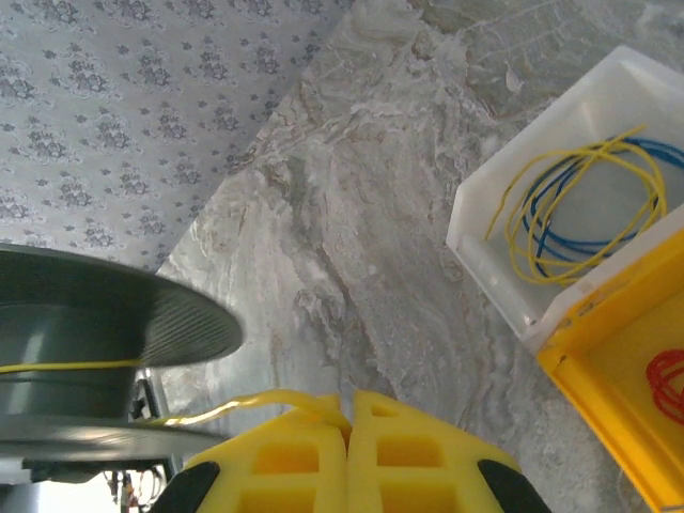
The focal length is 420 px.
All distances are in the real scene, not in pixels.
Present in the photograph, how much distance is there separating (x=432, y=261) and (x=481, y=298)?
0.207 feet

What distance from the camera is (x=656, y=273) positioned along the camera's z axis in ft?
0.768

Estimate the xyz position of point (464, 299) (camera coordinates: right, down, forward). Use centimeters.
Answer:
(10.9, 3.8, 37.4)

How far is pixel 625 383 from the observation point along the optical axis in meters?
0.277

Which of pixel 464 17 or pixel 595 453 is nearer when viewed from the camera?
pixel 595 453

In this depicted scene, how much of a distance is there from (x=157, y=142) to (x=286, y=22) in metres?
0.282

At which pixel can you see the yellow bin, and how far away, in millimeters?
[577, 374], 265 millimeters

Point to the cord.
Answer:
[255, 402]

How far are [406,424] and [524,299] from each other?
0.257m

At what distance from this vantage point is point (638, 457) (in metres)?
0.236

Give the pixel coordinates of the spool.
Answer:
(97,321)

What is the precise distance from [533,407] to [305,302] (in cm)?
26.9

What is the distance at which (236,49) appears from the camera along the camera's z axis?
64.5 centimetres

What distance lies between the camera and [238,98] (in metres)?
0.692

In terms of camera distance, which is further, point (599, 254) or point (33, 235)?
point (33, 235)

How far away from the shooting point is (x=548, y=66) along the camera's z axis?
1.290 feet

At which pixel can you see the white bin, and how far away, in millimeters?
(481, 245), 339 millimeters

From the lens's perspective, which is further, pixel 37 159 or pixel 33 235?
pixel 33 235

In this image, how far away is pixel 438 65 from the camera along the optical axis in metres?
0.480

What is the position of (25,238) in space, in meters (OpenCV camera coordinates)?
(-0.505, -0.029, 0.655)

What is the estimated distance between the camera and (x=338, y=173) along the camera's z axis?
530 millimetres
